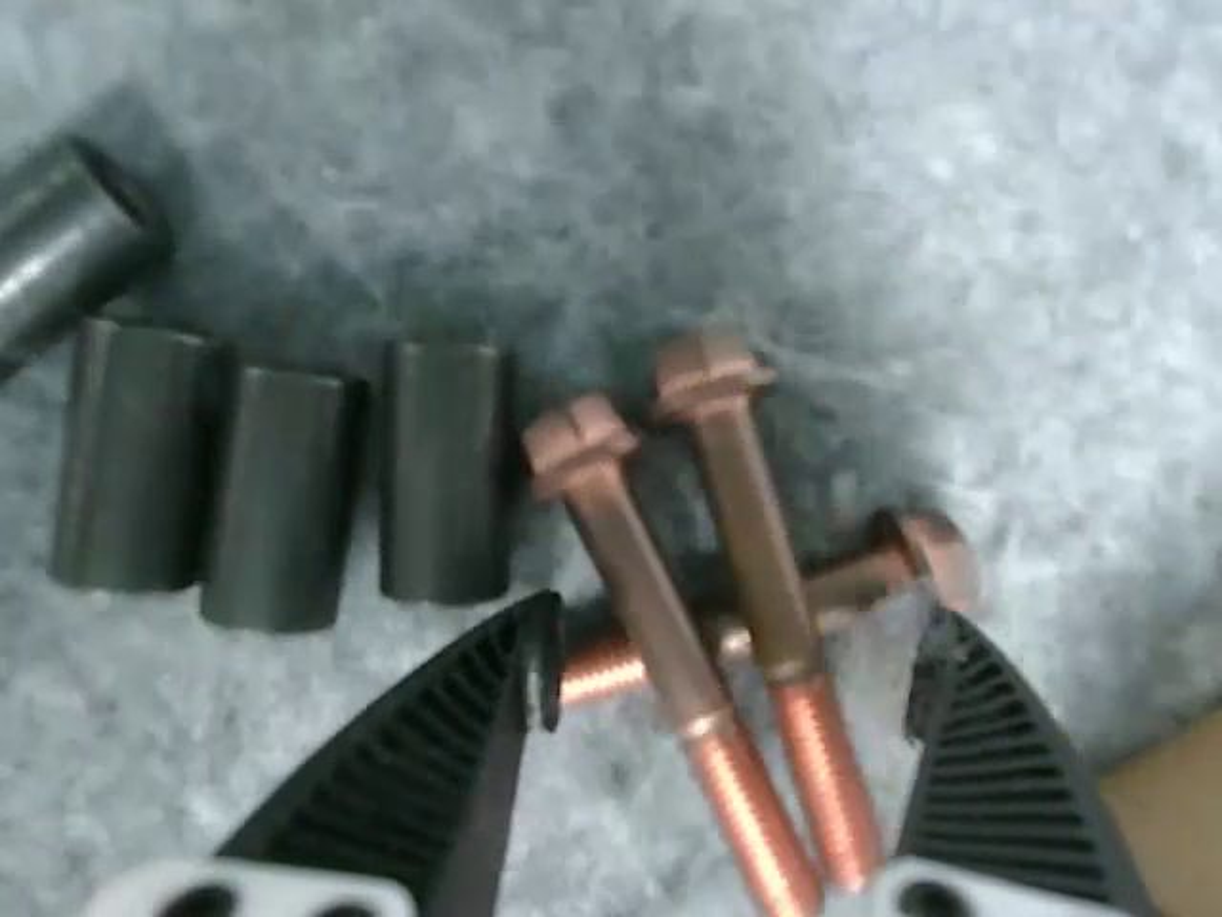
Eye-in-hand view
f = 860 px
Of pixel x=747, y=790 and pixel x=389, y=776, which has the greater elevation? pixel x=389, y=776
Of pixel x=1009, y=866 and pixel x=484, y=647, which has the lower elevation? pixel x=484, y=647
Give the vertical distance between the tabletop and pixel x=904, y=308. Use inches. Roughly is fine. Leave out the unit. 0
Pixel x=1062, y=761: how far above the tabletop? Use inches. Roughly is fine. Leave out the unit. 2
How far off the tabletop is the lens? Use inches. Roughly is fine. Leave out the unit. 5
